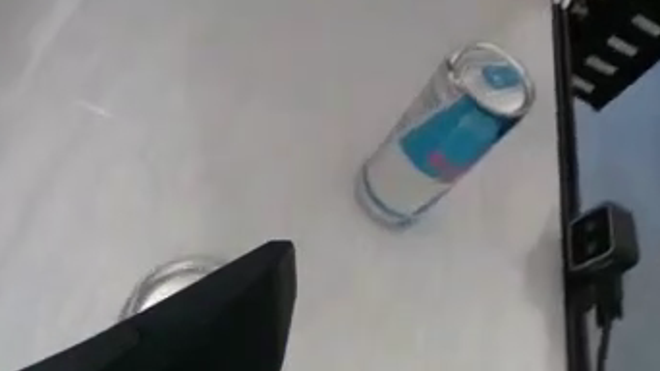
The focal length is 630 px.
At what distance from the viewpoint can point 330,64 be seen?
1.556 feet

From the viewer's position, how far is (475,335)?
15.99 inches

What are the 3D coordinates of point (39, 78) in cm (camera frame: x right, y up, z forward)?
(-16.4, 6.2, 38.1)

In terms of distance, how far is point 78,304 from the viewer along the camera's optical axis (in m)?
0.331

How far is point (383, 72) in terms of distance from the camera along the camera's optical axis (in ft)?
1.611

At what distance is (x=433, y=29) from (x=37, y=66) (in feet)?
1.016

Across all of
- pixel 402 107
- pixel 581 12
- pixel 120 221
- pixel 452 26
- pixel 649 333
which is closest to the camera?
pixel 120 221

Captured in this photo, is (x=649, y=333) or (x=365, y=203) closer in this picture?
(x=365, y=203)

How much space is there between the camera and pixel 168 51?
42.4 cm

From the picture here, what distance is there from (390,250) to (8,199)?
217 millimetres

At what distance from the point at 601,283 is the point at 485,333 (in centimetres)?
10.0

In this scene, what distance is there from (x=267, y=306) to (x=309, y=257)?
29.5 cm

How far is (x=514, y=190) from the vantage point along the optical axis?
1.589 feet

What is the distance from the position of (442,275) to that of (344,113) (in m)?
0.136

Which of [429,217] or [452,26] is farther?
[452,26]

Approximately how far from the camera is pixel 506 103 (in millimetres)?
318

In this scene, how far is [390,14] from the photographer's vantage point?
20.79 inches

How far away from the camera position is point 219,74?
1.411ft

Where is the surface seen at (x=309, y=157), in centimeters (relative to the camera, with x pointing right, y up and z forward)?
(-1.2, 1.9, 42.5)

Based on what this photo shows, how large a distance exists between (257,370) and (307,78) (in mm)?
380

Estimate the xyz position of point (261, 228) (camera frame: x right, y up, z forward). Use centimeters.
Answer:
(-4.0, -2.6, 38.7)

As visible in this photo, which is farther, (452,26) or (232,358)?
(452,26)

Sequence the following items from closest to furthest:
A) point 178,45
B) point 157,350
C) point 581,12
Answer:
point 157,350, point 178,45, point 581,12
